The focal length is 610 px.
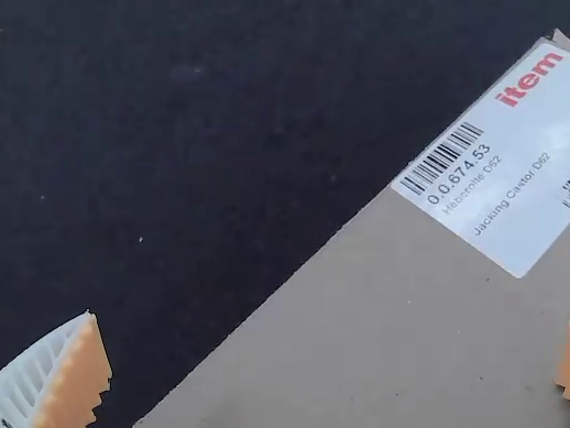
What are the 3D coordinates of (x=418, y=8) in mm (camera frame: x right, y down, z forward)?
(64, -102, 277)

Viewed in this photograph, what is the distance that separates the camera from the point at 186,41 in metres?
0.284

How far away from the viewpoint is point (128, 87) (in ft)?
0.916

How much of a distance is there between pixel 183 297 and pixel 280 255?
1.72 inches

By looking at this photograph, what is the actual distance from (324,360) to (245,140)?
0.140 metres

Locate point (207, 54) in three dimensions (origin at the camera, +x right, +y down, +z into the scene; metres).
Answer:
(-0.038, -0.076, 0.280)

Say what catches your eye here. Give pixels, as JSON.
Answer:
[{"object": "white label", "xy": [532, 155]}]

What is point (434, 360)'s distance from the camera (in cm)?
13.7

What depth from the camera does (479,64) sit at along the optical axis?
10.41 inches

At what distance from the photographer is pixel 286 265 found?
24.4cm

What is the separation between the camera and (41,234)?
0.856ft

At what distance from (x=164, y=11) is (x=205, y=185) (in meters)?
0.103

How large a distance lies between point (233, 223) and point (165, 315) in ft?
0.156

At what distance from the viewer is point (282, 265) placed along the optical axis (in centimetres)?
24.4

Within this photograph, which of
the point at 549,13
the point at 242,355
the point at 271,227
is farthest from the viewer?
the point at 549,13

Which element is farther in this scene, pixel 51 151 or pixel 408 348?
pixel 51 151

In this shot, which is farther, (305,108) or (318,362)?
(305,108)

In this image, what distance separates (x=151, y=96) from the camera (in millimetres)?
276
